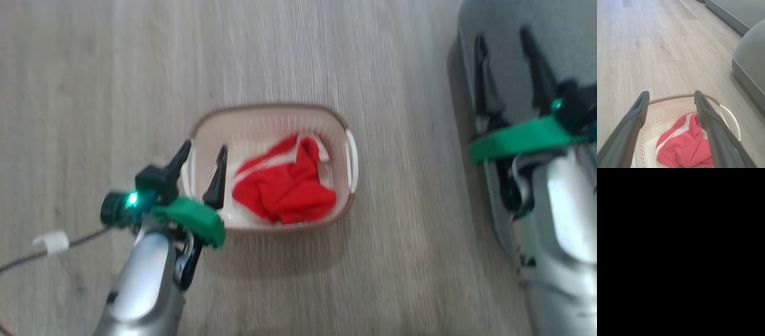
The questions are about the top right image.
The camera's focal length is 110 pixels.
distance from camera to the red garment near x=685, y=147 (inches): 14.0
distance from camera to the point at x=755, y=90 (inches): 22.0
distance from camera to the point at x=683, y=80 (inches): 25.7
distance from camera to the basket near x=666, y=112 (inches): 17.0
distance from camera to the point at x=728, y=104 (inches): 23.7
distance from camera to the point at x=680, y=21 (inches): 44.7
